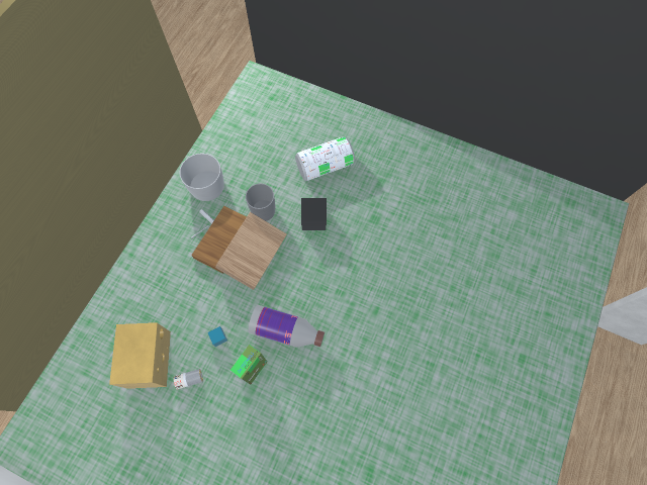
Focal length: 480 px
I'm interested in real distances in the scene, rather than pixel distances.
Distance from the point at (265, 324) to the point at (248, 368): 105 millimetres
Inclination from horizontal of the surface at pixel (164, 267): 0 degrees
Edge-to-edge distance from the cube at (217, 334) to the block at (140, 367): 81 millimetres
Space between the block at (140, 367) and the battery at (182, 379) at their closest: 18 millimetres
